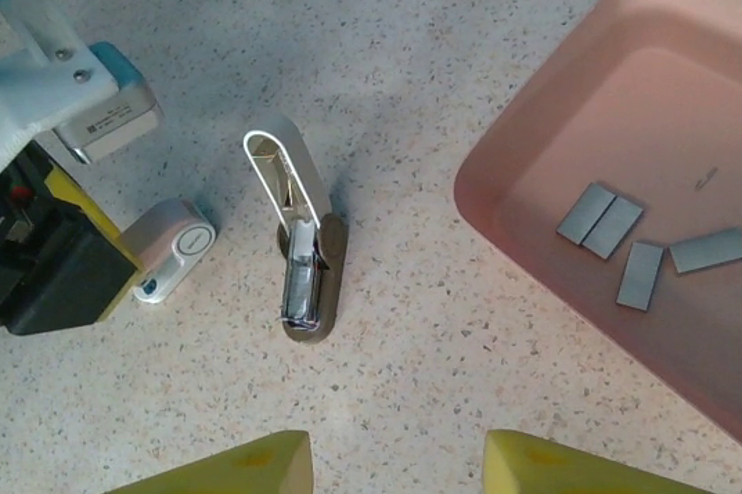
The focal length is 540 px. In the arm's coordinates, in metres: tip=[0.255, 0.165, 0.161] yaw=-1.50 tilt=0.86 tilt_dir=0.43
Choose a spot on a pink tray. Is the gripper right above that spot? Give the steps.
Pink tray: at (683, 98)
Going straight down, the gripper lands at: (534, 445)
Gap right in the picture ≈ 0.078 m
Gap up in the picture ≈ 0.143 m
Picture right, in the arm's axes = (cos(yaw), sin(yaw)) = (cos(-1.50), sin(-1.50)) = (0.071, -0.997)
Picture up, in the arm's axes = (-sin(yaw), cos(yaw)) = (0.997, 0.071)
Move = gap right * picture right + gap up * picture up = 0.078 * (0.071, -0.997) + 0.143 * (0.997, 0.071) = (0.148, -0.068) m
Target = tip + move = (0.255, 0.165) + (0.148, -0.068) = (0.403, 0.097) m
Distance to move = sqrt(0.148^2 + (-0.068)^2) = 0.163 m
Lined up (within 0.02 m)? 0.163 >= 0.02, so no
